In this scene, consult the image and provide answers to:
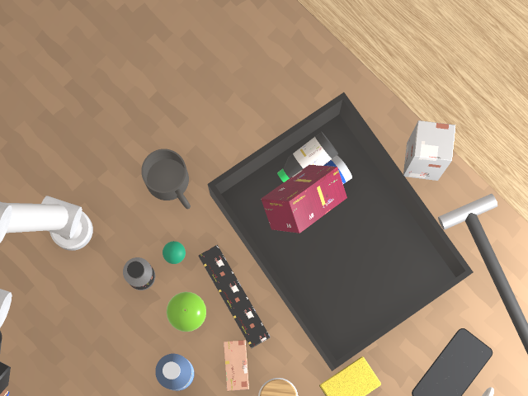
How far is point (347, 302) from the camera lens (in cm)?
243.6

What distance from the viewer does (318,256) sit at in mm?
2450

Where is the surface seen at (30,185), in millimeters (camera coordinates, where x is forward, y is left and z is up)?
(2477, 441, 24)

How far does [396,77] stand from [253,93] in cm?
83.5

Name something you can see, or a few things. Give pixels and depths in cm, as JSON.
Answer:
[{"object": "hammer", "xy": [488, 256], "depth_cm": 242.7}, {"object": "mug", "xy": [166, 176], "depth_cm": 247.5}]

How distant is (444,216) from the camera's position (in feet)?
8.010

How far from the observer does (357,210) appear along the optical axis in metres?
2.464

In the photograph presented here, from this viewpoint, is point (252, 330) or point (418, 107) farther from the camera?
point (418, 107)

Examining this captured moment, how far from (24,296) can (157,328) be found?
0.843ft

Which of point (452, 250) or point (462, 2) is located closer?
point (452, 250)

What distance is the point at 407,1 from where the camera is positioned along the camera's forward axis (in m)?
3.291

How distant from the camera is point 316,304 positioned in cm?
243.5

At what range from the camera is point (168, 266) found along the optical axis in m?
2.451

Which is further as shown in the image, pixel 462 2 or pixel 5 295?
pixel 462 2

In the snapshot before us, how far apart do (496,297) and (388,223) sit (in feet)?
0.794

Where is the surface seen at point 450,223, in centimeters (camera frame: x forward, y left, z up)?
(243.9, -34.6, -4.8)

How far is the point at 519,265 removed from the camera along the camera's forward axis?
244.9cm

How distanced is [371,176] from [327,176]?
168 mm
